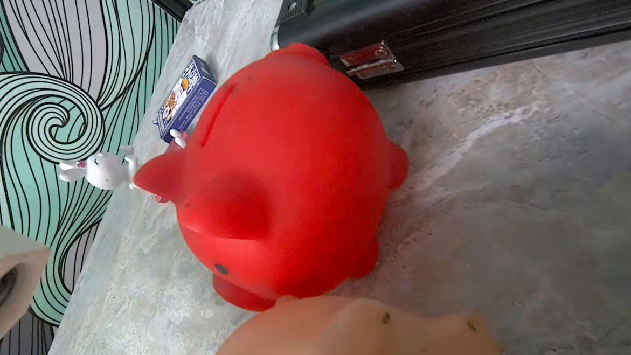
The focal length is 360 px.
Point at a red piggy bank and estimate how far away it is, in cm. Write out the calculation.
Location: (282, 176)
Endpoints: (195, 253), (377, 116)
Size in pixels = sqrt((377 - 195)^2 + (253 - 116)^2) = 228 px
Actual size ≈ 10.3 cm
Depth = focal length * actual size / size in pixels = 360 * 10.3 / 228 = 16.3 cm
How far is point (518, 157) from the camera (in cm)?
16.8
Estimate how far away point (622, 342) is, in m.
0.12
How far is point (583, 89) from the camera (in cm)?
15.9
